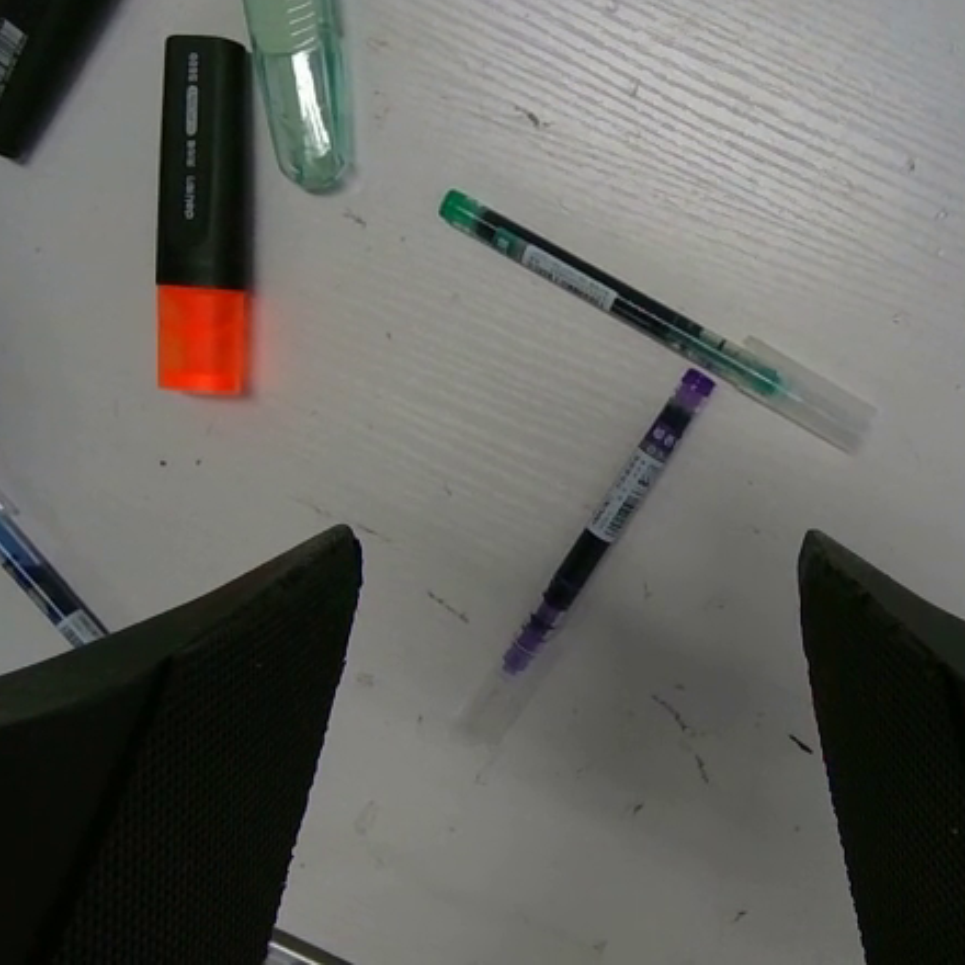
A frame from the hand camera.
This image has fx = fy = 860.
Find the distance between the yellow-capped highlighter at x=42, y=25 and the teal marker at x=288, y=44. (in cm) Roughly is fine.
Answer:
8cm.
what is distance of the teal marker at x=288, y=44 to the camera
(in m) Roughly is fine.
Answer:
0.25m.
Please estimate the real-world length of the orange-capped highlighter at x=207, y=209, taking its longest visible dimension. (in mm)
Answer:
106mm.
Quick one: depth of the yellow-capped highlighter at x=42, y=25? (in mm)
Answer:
251mm.
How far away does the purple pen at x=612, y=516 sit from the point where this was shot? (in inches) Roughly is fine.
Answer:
10in.
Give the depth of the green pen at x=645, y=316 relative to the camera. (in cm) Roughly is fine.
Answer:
25cm.
